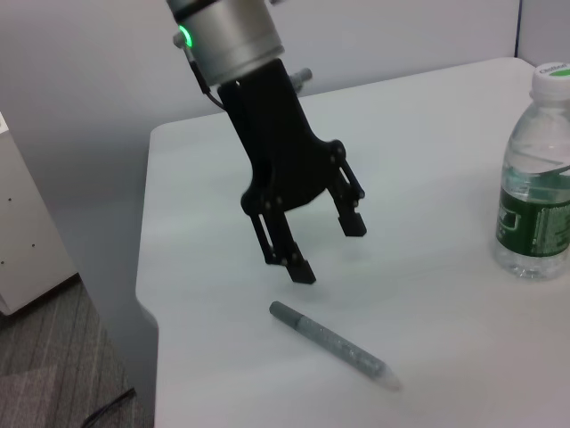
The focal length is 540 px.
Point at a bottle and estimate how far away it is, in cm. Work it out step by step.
Position in the image: (533, 222)
Opposite edges: (529, 277), (546, 65)
Span in the image = √((546 - 529)² + (277 - 65)²) = 213 px
Real span ≈ 17.6 cm
Distance from the camera = focal length × real span / span in the image = 540 × 17.6 / 213 = 44.6 cm
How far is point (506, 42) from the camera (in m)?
0.870
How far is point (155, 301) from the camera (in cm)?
50.4
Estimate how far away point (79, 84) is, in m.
0.795
